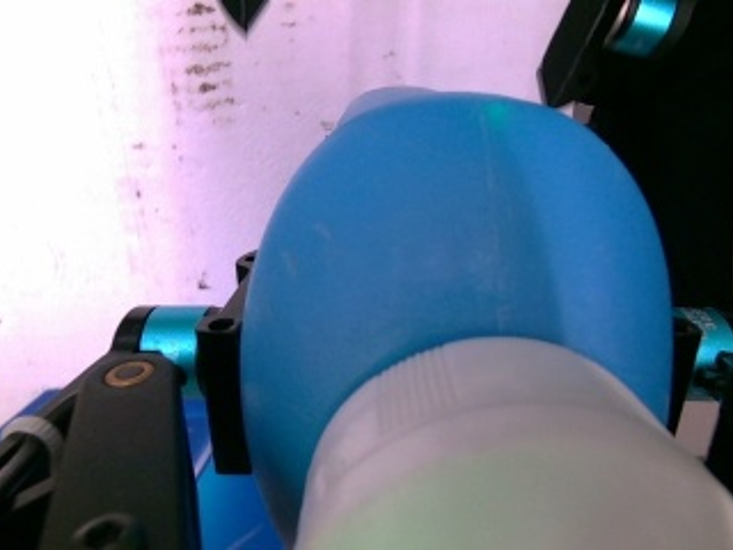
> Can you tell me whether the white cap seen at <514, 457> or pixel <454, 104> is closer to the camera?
The white cap seen at <514, 457>
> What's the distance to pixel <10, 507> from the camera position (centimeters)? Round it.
7 cm
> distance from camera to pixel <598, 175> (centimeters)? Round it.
9 cm
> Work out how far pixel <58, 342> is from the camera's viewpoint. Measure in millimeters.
369 mm
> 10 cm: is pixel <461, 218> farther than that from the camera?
No
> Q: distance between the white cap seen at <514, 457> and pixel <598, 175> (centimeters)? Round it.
6 cm
